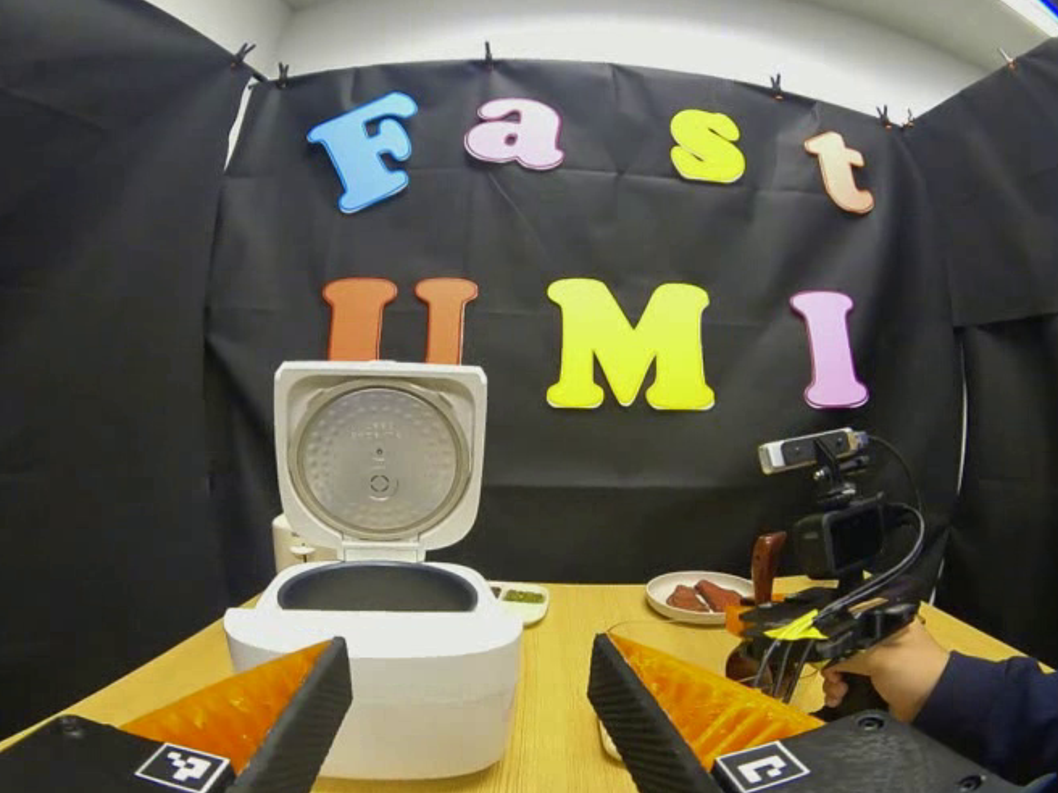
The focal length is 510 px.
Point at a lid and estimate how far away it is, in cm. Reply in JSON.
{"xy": [378, 418], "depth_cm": 52.9}
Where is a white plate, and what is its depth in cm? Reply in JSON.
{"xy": [663, 584], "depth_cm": 77.2}
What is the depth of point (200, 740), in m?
0.076
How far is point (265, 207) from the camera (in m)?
0.958
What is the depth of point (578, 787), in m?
0.303
